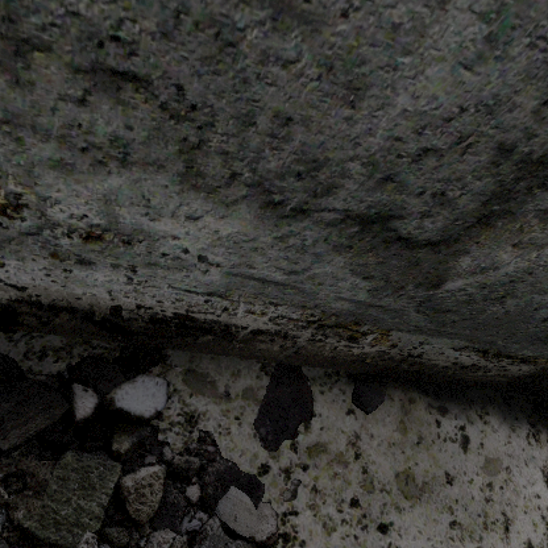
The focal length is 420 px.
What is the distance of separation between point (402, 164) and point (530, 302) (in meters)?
1.01

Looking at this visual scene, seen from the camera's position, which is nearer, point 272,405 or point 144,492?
point 144,492

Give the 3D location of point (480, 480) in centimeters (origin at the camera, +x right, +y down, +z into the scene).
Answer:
(103, 103, 212)

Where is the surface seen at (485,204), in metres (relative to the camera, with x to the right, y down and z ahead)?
(0.63, -0.21, 1.27)

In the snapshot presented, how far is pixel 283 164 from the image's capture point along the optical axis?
1.11 metres

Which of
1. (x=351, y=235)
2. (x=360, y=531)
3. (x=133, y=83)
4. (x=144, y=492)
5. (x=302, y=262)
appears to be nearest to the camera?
(x=133, y=83)

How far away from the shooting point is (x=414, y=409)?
2.22 meters

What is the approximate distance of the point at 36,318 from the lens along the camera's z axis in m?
1.66

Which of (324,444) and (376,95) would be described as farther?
(324,444)

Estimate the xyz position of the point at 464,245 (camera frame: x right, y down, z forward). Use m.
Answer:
(0.64, -0.09, 1.42)

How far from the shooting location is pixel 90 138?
3.35 feet

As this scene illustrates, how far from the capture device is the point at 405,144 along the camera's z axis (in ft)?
3.53

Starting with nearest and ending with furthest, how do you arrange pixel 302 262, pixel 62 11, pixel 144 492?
pixel 62 11 < pixel 302 262 < pixel 144 492

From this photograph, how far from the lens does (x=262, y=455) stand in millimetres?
1799

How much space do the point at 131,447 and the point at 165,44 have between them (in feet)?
4.62

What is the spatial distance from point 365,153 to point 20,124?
2.75 ft

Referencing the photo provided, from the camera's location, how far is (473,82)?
95 centimetres

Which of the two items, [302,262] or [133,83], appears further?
[302,262]

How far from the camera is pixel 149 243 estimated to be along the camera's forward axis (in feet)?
4.38

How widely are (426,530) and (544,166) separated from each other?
5.24 feet

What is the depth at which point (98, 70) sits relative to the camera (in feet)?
2.92

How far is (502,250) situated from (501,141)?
0.49 meters

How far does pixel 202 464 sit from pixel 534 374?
1.87 m
